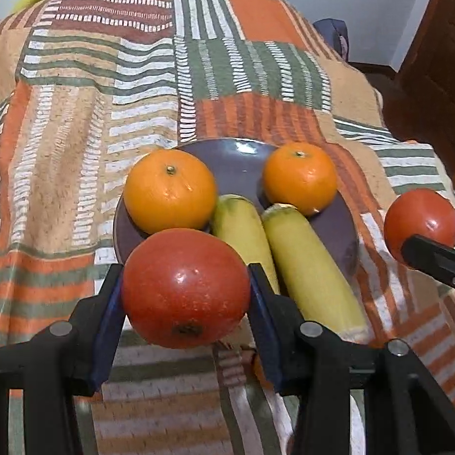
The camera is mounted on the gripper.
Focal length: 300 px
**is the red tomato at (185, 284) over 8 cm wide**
No.

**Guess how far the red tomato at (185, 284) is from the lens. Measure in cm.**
9.0 cm.

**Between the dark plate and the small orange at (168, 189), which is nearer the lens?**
The small orange.

